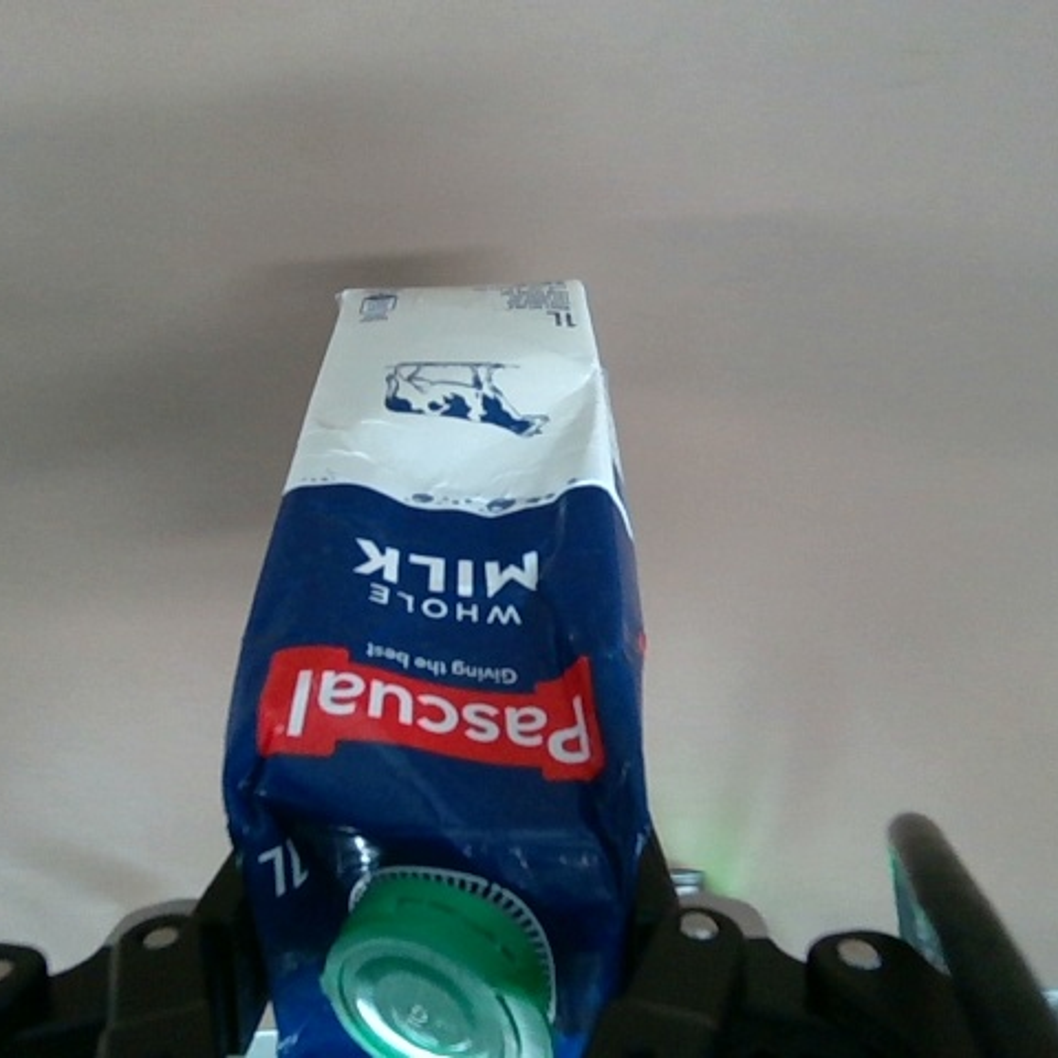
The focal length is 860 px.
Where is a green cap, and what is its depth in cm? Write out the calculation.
Position in the image: (437, 970)
Edges: (327, 964), (547, 964)
Size in pixels = 547 - 327 = 220 px
True size ≈ 3.3 cm
Depth = focal length * true size / size in pixels = 860 * 3.3 / 220 = 12.9 cm
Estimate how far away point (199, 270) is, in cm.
38.7
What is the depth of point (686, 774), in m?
0.580
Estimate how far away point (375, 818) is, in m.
0.128
